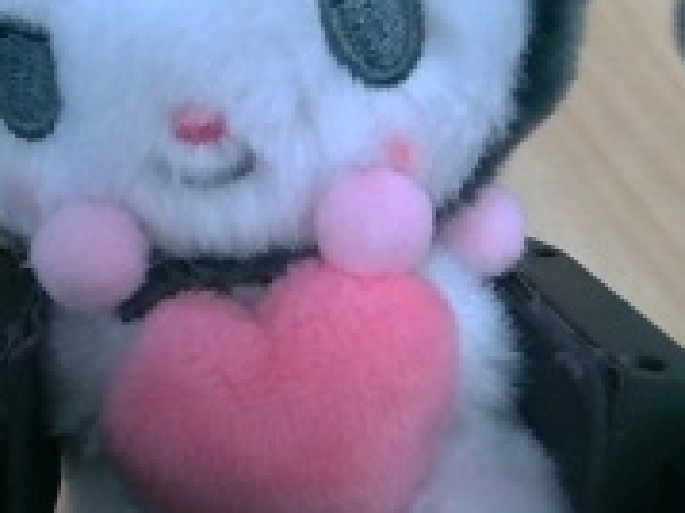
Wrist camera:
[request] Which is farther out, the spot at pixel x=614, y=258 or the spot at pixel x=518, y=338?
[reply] The spot at pixel x=614, y=258
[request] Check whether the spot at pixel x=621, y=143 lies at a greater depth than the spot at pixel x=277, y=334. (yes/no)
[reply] Yes
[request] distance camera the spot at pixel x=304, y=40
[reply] Approx. 69mm
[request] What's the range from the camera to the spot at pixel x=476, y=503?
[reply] Approx. 80mm
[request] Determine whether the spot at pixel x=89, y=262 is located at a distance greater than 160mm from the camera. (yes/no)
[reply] No
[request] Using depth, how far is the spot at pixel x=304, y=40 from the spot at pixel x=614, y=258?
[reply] Approx. 248mm
